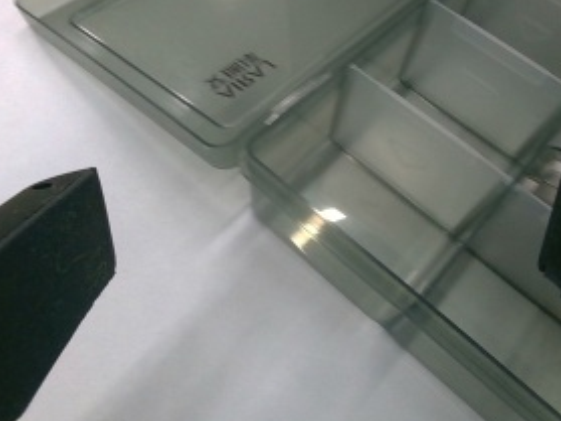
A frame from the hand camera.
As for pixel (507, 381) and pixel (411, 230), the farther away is pixel (411, 230).
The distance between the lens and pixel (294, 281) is 0.152 m.
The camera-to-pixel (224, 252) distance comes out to 0.156 m.
